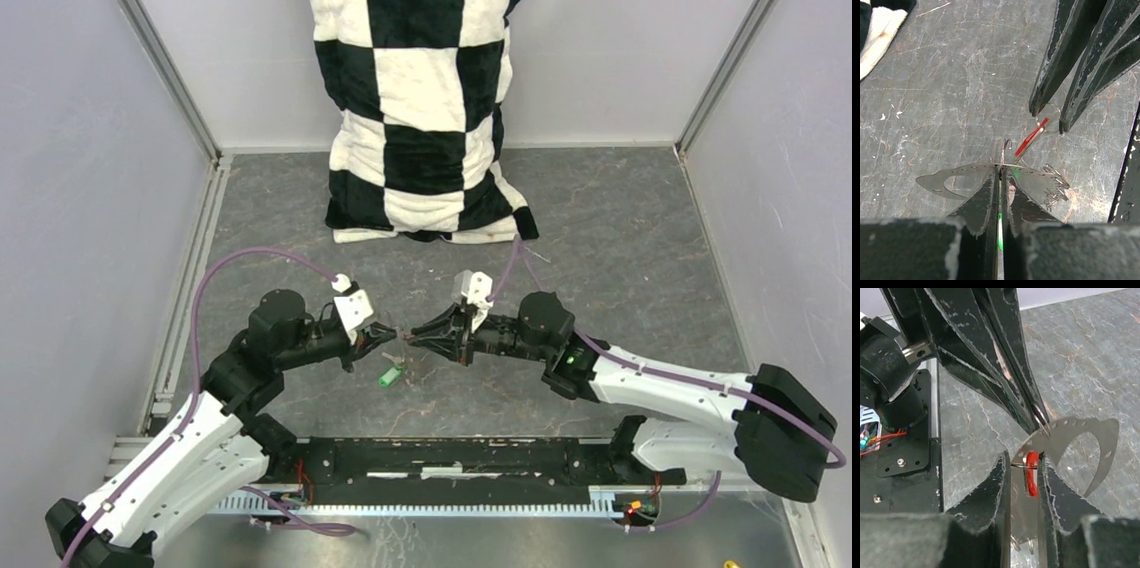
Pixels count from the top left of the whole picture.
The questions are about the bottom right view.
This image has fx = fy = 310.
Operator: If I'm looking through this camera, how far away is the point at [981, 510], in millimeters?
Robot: 81
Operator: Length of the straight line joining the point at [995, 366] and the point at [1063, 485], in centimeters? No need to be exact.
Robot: 8
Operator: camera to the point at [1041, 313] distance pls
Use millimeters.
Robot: 590
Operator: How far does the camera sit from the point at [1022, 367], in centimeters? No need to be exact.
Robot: 17
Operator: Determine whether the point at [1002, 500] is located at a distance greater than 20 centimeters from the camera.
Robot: no
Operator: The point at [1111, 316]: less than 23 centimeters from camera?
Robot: no
